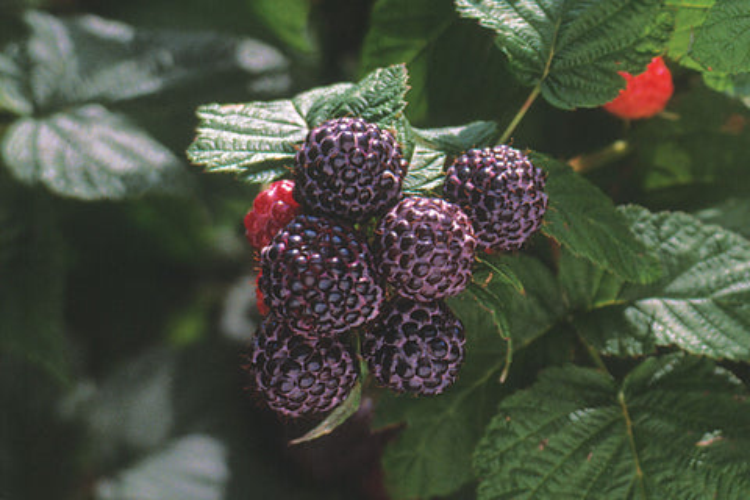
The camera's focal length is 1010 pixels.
Operator: i need the depth for the unripe red berry at x=644, y=92
(in metres) Round it. Just the number.
Robot: 0.15
Operator: Work out how far the ripe black raspberry at x=319, y=277 is from the camera's viewpoint. (in metres) Round it. Just the number.
Robot: 0.11
Operator: need distance the black raspberry cluster at x=377, y=264 to the point at x=57, y=166
(in metres) Round it. Just the number.
Robot: 0.08
Operator: what is distance between the point at x=77, y=299 and the berry stem at x=521, y=114
(in metres) Round it. Just the number.
Robot: 0.13
